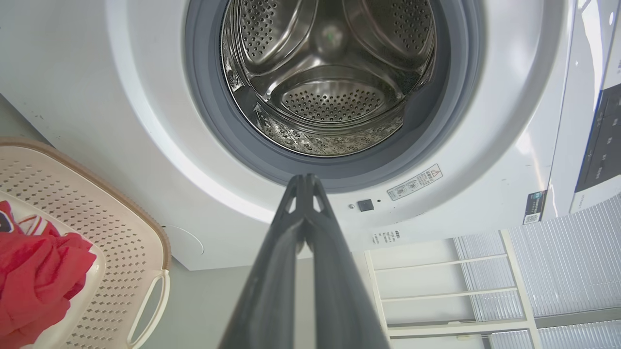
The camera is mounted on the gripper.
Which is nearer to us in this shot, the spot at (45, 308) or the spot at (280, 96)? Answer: The spot at (45, 308)
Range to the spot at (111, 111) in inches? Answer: 12.8 in
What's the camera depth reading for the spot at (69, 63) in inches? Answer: 11.4 in
